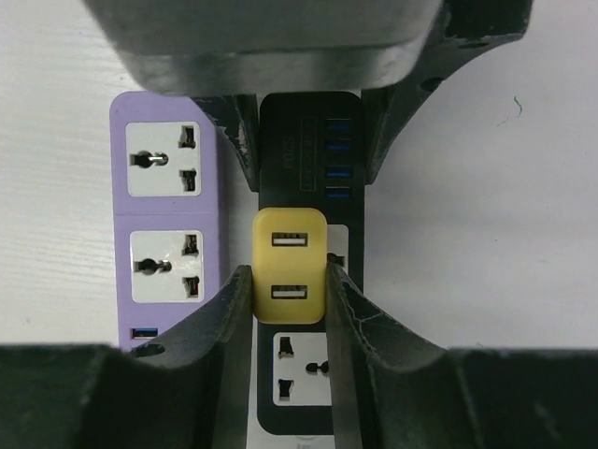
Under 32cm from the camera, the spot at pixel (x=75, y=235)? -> yes
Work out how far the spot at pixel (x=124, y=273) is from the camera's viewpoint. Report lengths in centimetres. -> 18.6cm
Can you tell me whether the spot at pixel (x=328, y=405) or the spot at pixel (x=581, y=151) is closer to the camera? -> the spot at pixel (x=328, y=405)
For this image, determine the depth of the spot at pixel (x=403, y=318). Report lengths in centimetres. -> 22.3cm
